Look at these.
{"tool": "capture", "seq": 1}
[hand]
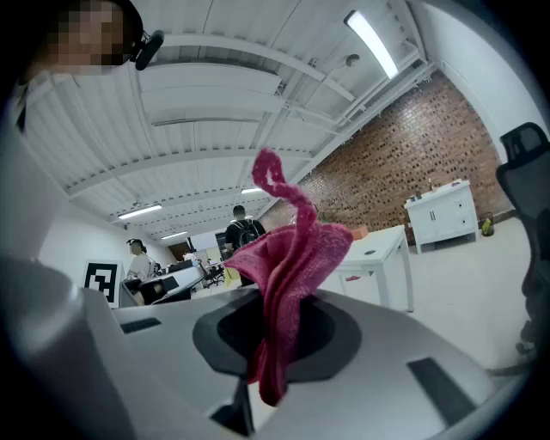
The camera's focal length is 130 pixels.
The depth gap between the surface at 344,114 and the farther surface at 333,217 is 4.5 feet.
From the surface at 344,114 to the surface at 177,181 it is 12.1 feet.
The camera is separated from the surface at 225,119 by 4.5 feet.
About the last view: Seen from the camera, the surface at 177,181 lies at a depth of 8.0 feet.
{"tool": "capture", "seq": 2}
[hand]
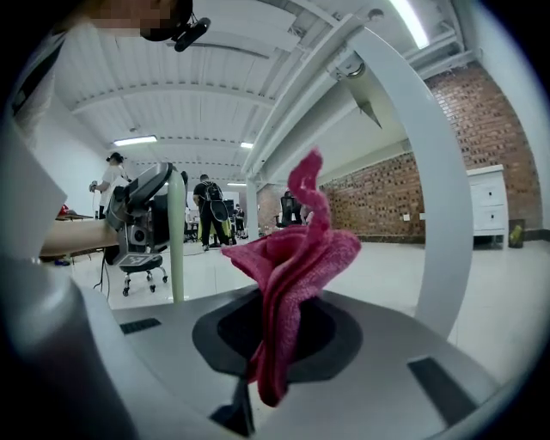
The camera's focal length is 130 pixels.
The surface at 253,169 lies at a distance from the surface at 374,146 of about 1.9 feet.
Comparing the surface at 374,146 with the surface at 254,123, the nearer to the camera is the surface at 374,146.
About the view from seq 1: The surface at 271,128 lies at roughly 6.9 feet from the camera.
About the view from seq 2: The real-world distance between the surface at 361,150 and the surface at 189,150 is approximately 15.0 feet.
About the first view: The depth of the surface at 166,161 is 5.5 feet.
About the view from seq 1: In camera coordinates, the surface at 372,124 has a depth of 5.8 feet.
